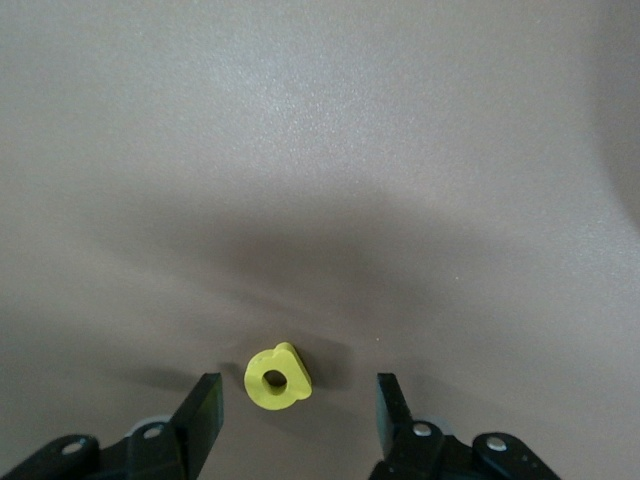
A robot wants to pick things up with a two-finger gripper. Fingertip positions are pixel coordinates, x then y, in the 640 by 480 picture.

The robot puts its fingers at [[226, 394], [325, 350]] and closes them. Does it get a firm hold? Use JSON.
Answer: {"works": true}

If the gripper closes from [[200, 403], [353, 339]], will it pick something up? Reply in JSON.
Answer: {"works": true}

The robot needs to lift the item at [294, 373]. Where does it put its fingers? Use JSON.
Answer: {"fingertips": [[228, 398], [327, 352]]}

